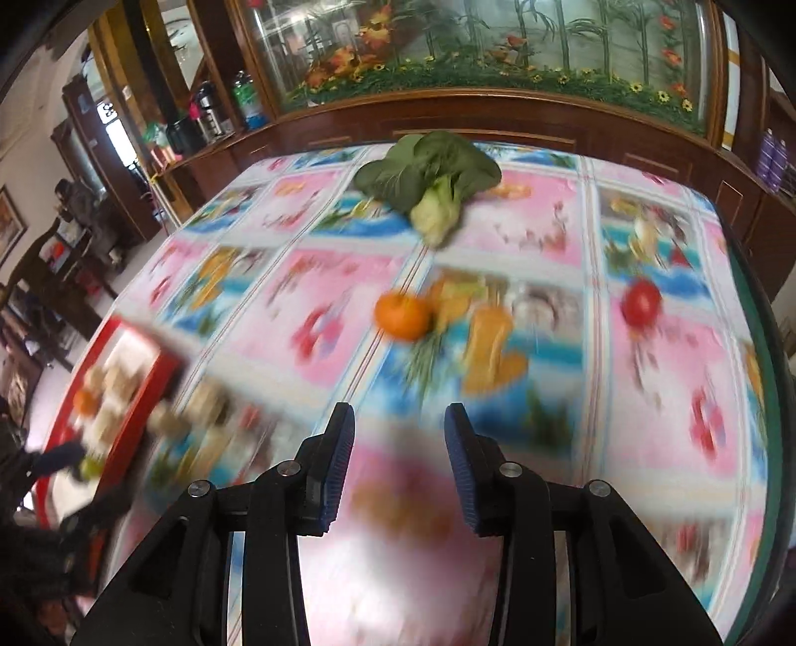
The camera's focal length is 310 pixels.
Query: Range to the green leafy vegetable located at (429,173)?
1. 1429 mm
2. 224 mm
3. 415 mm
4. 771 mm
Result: 2.
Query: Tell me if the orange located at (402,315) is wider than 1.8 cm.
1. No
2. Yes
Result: 2.
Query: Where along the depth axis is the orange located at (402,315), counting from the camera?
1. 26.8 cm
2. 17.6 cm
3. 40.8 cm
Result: 2.
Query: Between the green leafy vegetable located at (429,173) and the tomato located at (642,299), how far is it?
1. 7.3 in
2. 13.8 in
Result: 1.
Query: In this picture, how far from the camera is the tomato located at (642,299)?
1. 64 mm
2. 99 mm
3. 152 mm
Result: 3.
